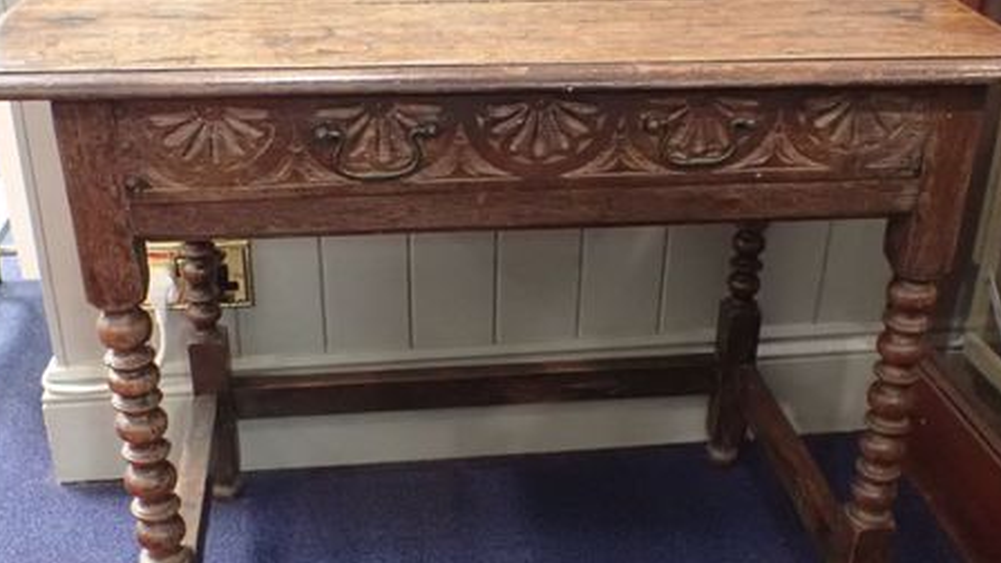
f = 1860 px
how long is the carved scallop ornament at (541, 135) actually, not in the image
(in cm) approximately 10.9 cm
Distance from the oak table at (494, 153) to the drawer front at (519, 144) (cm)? approximately 2.0 cm
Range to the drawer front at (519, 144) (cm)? approximately 142.1 cm
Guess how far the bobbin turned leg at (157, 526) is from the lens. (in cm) approximately 155.2 cm
